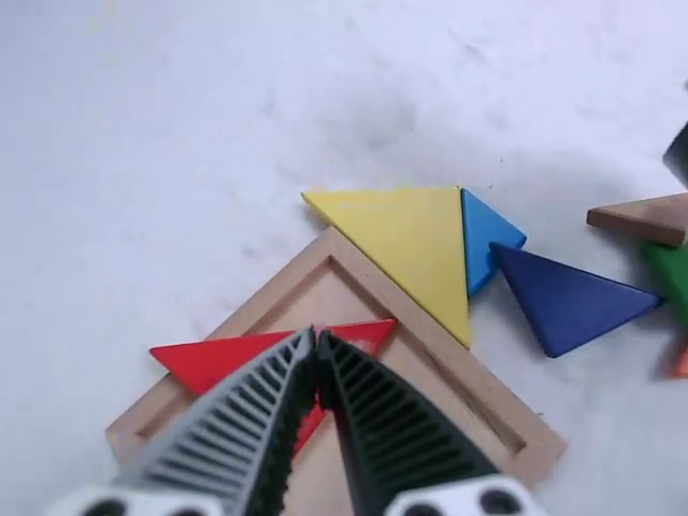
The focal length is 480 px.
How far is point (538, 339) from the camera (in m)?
0.175
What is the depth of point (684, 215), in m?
0.174
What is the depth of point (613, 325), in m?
0.169
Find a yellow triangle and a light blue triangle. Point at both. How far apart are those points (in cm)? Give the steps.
Yellow triangle: pixel (414, 242), depth ≈ 18.9 cm
Light blue triangle: pixel (486, 231), depth ≈ 18.6 cm
Gap across the image ≈ 2.8 cm
Depth gap = 18.9 - 18.6 = 0.3 cm
Straight-line distance = √(gap across the image² + depth gap²) = √(2.8² + 0.3²) = 2.8 cm
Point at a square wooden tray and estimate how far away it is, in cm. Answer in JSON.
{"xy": [457, 382], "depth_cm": 17.6}
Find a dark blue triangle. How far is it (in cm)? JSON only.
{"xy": [563, 301], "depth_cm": 17.2}
